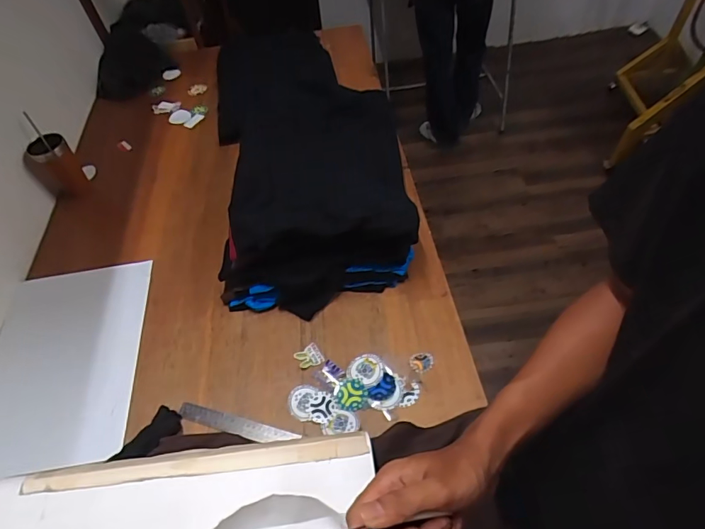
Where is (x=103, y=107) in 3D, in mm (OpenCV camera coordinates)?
(-742, -467, 1308)

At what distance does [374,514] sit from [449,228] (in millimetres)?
1772

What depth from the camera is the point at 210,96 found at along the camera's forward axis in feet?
4.42

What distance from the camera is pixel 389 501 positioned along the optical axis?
33.6cm

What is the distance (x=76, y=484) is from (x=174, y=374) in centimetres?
27.6

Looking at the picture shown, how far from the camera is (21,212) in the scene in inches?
38.42

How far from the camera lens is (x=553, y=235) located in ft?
6.46

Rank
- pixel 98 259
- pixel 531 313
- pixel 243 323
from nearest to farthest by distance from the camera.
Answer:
pixel 243 323 → pixel 98 259 → pixel 531 313

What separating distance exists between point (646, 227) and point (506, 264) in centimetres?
157.9

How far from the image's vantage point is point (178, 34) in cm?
151.9

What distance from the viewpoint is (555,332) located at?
17.48 inches

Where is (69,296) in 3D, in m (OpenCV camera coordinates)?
(-0.613, 0.070, 0.948)

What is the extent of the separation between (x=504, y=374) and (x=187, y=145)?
1262mm

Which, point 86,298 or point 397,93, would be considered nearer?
point 86,298

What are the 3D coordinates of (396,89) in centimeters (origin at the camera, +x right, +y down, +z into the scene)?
(23.7, -94.4, 241.2)

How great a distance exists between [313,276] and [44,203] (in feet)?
2.29

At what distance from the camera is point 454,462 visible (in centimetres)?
36.2

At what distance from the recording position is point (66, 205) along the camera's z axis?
1.07 m

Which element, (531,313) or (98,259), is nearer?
(98,259)

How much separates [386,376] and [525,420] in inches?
15.35

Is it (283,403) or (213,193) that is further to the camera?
(213,193)

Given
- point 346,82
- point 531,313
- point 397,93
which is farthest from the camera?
point 397,93

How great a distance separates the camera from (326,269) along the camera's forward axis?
0.84m
